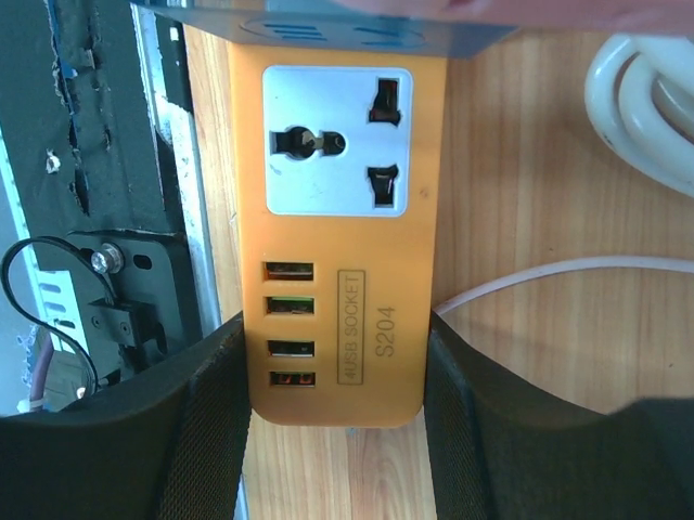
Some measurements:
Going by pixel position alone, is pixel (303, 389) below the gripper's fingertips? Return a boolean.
True

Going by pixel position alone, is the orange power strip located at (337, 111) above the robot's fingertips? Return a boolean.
True

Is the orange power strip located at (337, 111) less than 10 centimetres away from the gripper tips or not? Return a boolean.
True

